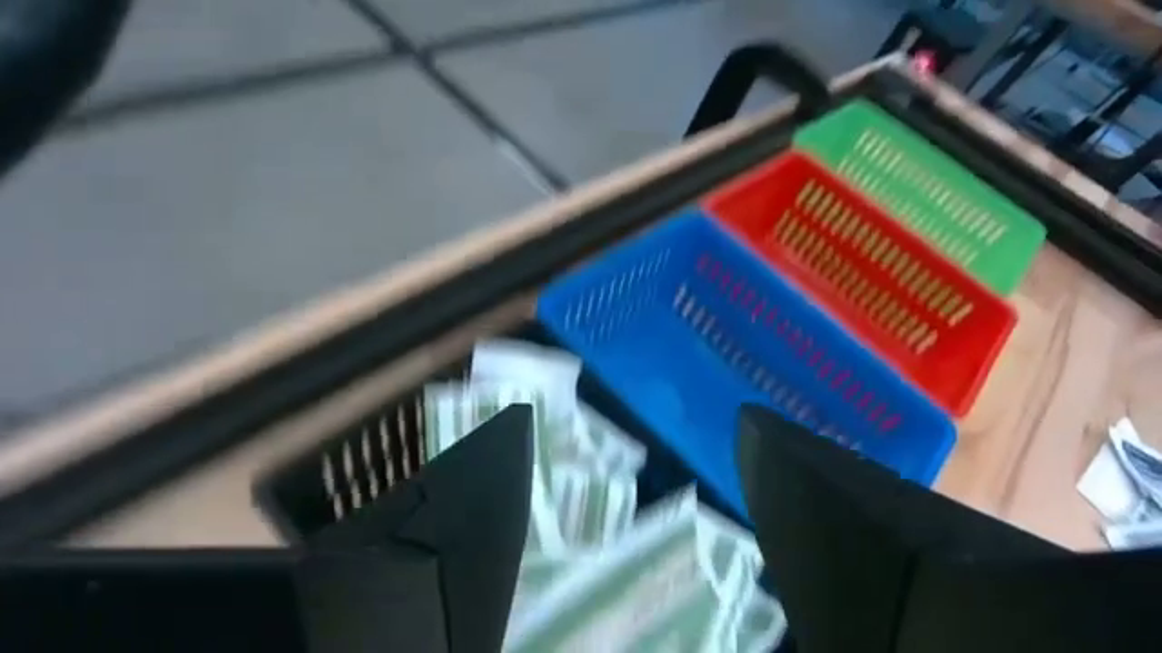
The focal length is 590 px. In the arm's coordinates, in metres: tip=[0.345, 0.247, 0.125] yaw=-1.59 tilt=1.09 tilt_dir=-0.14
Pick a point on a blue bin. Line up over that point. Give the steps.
Blue bin: pixel (696, 332)
Going straight down, the gripper lands at: (556, 581)
Gap right in the picture ≈ 0.078 m
Gap up in the picture ≈ 0.150 m
Picture right, in the arm's axes = (cos(yaw), sin(yaw)) = (cos(-1.59), sin(-1.59)) = (-0.019, -1.000)
Picture up, in the arm's axes = (-sin(yaw), cos(yaw)) = (1.000, -0.019)
Move = gap right * picture right + gap up * picture up = 0.078 * (-0.019, -1.000) + 0.150 * (1.000, -0.019) = (0.149, -0.081) m
New position = tip + move = (0.345, 0.247) + (0.149, -0.081) = (0.494, 0.166) m
Distance to move = sqrt(0.149^2 + (-0.081)^2) = 0.170 m
Lined up before moving (within 0.02 m)? 0.170 >= 0.02, so no
